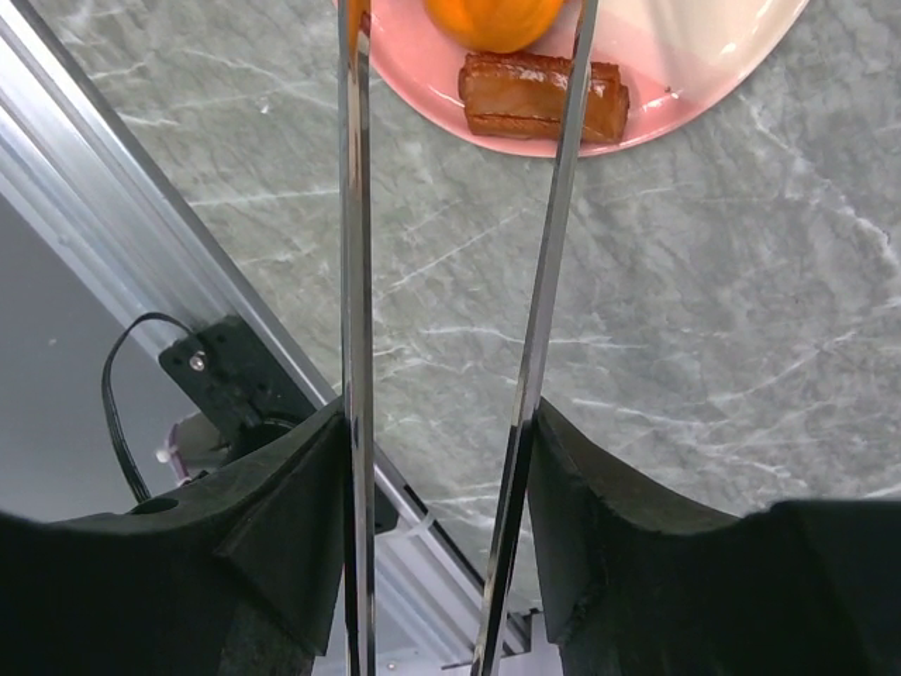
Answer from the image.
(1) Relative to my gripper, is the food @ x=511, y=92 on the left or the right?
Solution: right
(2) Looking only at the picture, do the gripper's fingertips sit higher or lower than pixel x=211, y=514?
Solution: higher
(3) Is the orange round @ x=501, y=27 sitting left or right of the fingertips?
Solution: right
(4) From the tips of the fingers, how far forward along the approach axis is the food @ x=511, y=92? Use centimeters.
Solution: 15.4 cm
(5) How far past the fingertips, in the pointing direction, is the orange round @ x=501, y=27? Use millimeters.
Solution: 149 mm
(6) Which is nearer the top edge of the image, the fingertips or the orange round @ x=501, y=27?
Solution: the orange round @ x=501, y=27
